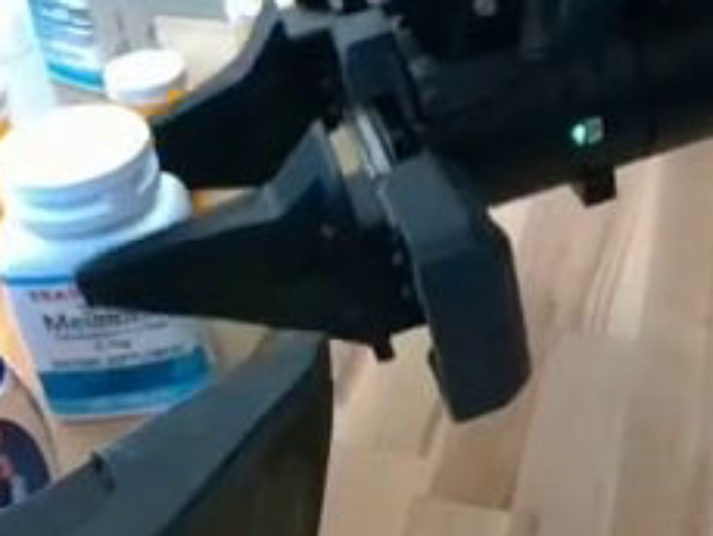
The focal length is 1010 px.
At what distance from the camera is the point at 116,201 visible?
10.61 inches

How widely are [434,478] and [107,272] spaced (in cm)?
25.8

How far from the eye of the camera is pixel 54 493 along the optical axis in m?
0.074

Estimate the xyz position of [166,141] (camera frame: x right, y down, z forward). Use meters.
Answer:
(-0.059, -0.040, 0.328)

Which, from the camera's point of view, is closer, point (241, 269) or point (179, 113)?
point (241, 269)

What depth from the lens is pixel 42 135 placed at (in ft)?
0.913

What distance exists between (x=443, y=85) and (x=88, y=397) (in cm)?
13.4

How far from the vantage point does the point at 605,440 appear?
469 mm

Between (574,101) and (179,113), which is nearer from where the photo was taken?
(574,101)

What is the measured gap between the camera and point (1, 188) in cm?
27.1

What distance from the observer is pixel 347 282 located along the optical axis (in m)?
0.256

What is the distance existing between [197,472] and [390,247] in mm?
178

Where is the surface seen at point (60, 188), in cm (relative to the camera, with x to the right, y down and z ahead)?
(-7.3, -2.0, 26.4)

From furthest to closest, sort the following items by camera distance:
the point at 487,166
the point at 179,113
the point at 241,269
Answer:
the point at 179,113 → the point at 487,166 → the point at 241,269

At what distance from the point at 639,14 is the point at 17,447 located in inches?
7.23

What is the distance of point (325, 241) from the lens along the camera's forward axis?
250 mm

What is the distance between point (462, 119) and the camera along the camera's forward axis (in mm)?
270

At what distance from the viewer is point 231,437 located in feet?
0.268

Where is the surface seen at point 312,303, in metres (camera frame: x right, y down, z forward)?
(-0.010, 0.009, 0.258)

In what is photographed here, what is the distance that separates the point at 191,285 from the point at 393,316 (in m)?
0.051

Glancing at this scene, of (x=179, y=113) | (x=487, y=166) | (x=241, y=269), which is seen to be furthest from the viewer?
(x=179, y=113)

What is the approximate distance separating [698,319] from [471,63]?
0.303m
